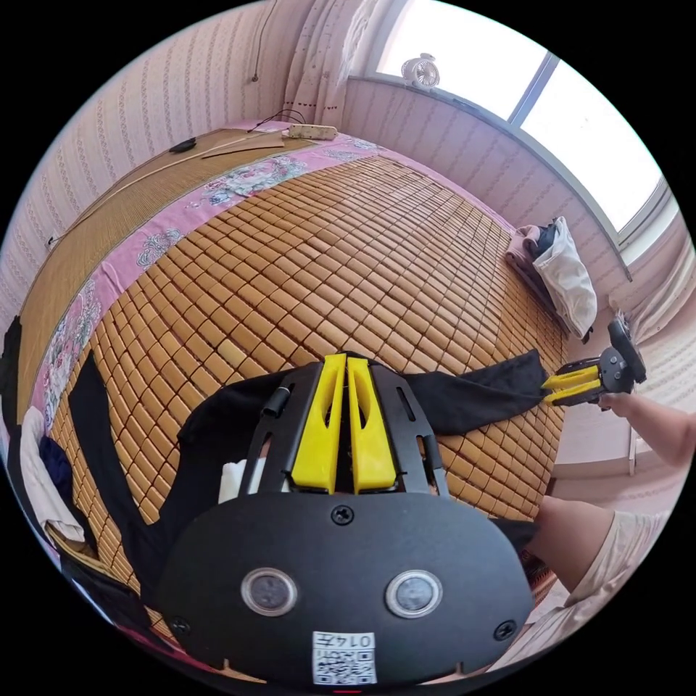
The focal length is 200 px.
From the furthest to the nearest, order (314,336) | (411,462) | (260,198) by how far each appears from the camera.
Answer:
(260,198) → (314,336) → (411,462)

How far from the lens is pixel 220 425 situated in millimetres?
197

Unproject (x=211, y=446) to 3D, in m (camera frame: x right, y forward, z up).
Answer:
(-0.159, 0.186, -0.103)

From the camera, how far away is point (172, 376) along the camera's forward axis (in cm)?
20.5

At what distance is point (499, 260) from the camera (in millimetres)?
442

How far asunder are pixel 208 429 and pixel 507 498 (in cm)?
45.5

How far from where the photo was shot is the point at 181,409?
0.196 m

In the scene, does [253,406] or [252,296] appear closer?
[253,406]

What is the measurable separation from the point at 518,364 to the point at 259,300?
0.462 meters

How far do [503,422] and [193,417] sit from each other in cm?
44.5

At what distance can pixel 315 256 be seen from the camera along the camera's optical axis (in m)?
0.310

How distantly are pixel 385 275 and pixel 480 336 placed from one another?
201 mm

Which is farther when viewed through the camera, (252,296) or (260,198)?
(260,198)

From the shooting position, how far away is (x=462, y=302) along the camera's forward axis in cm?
34.0

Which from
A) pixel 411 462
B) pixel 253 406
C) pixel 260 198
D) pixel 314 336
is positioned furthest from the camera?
pixel 260 198

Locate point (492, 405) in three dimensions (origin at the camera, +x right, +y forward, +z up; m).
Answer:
(0.224, 0.270, -0.078)

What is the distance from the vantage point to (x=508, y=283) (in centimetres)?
40.6

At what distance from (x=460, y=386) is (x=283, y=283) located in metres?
0.298

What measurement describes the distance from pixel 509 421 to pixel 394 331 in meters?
0.257

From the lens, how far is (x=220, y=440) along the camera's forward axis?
0.638 feet

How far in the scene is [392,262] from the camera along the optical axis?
33.9 centimetres

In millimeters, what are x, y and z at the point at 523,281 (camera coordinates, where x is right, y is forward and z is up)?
(499, 437, 214)

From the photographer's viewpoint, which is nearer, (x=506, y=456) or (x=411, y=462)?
(x=411, y=462)
